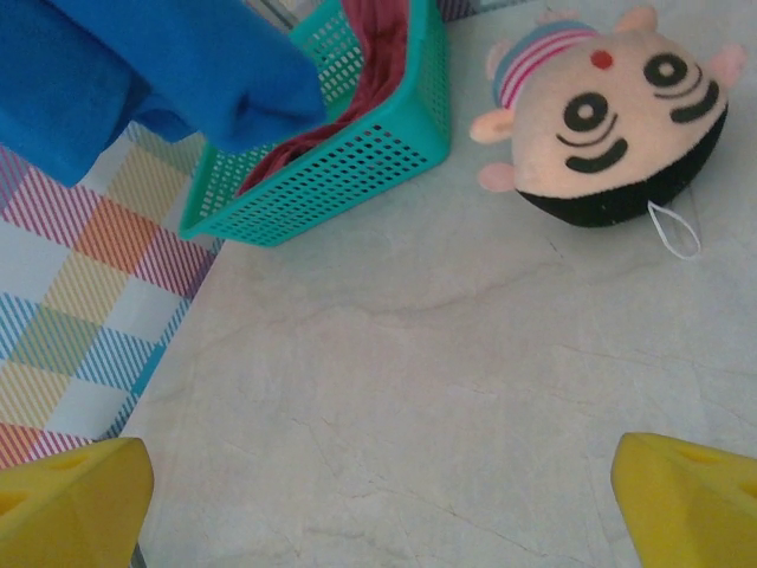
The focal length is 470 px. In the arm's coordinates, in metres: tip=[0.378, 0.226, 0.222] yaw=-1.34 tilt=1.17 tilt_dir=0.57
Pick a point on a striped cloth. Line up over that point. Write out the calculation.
Striped cloth: pixel (552, 38)
Where the gripper would land: (643, 540)
Error right in the image ≈ 0.051 m, ignoring height (the point only appears left of the landing spot because of the viewpoint)
Error up in the image ≈ 0.291 m
Image right, in the arm's axes = (cos(yaw), sin(yaw)) = (cos(-1.34), sin(-1.34)) = (0.229, -0.973)
Image up, in the arm's axes = (-sin(yaw), cos(yaw)) = (0.973, 0.229)
Move = error right · image right + error up · image up = 0.051 · (0.229, -0.973) + 0.291 · (0.973, 0.229) = (0.295, 0.017) m
Target = tip + move = (0.378, 0.226) + (0.295, 0.017) = (0.673, 0.243) m
Distance to move = √(0.295² + 0.017²) = 0.295 m
Lined up before moving (within 0.02 m)? 0.295 ≥ 0.02, so no
